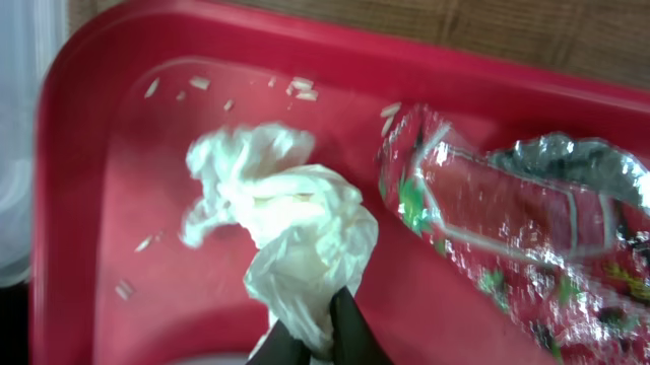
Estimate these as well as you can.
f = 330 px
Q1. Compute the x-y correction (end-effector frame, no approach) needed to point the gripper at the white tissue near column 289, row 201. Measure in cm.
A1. 1.0 cm to the left, 2.4 cm up

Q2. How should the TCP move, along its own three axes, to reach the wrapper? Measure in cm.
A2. 6.1 cm to the right, 1.9 cm up, 1.2 cm forward

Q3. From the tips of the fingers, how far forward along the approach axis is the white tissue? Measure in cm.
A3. 1.6 cm

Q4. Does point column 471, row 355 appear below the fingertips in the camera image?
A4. yes

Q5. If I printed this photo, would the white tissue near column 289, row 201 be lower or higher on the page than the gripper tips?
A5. higher

